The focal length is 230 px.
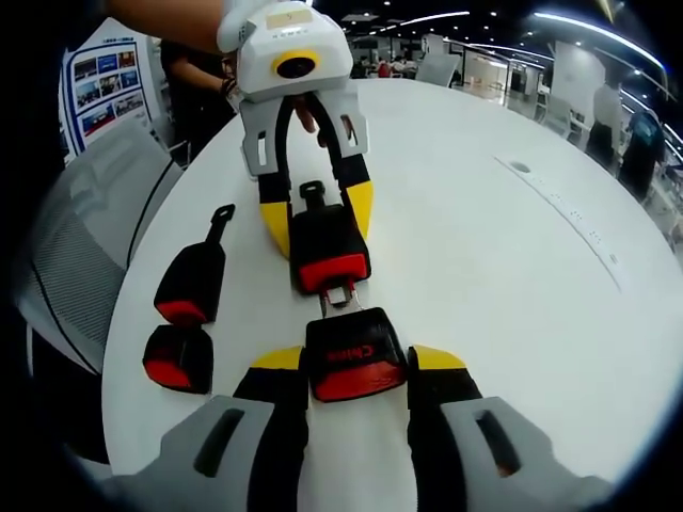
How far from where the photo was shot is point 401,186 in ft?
0.805

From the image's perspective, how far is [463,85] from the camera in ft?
13.179

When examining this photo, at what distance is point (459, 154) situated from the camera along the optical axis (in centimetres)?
30.8

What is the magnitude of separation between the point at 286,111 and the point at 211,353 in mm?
189

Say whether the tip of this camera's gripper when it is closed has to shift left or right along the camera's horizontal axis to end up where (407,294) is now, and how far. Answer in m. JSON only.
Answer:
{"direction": "right", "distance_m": 0.036}

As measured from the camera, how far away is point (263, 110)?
135mm

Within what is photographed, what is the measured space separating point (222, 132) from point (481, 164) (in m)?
0.766

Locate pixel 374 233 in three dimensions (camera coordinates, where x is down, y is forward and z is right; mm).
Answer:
(-16, 195, 22)

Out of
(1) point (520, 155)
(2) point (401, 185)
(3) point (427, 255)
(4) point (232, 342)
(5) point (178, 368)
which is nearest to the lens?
(5) point (178, 368)

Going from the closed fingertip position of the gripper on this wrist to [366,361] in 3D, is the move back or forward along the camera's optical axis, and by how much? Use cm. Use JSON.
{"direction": "back", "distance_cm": 2.4}

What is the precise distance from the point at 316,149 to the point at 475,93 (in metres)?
6.182

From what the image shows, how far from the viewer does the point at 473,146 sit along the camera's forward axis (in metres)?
0.335

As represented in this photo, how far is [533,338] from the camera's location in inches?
4.37

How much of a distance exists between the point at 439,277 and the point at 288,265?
0.385 feet

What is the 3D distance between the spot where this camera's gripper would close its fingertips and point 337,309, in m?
0.033

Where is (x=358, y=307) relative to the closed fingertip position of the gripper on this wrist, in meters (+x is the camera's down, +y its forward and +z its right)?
(-0.025, 0.020, 0.002)

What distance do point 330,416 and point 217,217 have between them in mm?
235

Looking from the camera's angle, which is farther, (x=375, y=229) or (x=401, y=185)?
(x=401, y=185)

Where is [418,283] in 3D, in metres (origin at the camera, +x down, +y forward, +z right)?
(0.023, 0.156, 0.050)

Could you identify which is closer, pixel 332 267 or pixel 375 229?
pixel 332 267

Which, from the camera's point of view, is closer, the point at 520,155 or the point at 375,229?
the point at 375,229

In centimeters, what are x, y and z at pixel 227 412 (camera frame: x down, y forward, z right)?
(5.0, 4.9, -3.8)

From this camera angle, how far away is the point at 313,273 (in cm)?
14.2

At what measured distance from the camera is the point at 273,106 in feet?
0.444

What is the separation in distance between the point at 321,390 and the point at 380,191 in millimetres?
203

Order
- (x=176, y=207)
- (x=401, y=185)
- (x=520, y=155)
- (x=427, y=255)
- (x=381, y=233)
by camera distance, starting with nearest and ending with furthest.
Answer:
(x=427, y=255) → (x=381, y=233) → (x=401, y=185) → (x=176, y=207) → (x=520, y=155)

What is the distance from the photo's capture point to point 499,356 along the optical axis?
0.109m
